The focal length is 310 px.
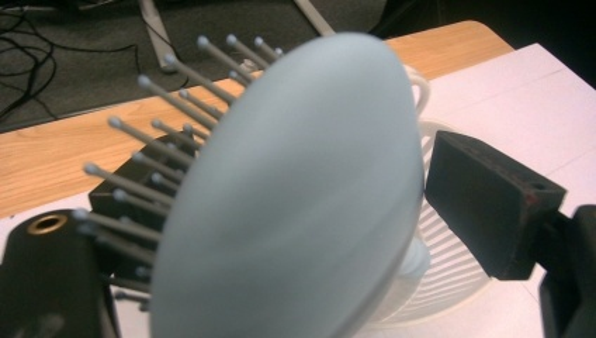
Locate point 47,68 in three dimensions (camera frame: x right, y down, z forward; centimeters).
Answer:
(-92.0, -36.9, 111.2)

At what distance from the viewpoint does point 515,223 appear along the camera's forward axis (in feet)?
0.237

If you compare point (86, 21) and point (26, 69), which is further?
point (86, 21)

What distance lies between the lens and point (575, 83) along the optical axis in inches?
14.58

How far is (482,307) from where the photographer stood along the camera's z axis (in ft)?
0.734

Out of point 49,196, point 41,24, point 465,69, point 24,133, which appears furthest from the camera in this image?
point 41,24

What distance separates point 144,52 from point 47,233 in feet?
4.492

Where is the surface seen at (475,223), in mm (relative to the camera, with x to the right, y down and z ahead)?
(50, 15, 85)

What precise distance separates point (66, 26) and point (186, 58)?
50.8 centimetres

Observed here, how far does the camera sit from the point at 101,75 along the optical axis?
3.697 feet

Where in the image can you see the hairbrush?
(295, 204)

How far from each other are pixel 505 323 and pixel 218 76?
1190 millimetres

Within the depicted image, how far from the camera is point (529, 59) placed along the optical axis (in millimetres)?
387

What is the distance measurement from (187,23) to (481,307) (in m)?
1.485

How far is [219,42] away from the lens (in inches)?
51.62

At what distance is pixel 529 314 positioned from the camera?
225 mm

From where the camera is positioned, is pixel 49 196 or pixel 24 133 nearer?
pixel 49 196

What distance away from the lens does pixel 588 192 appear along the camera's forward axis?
295mm
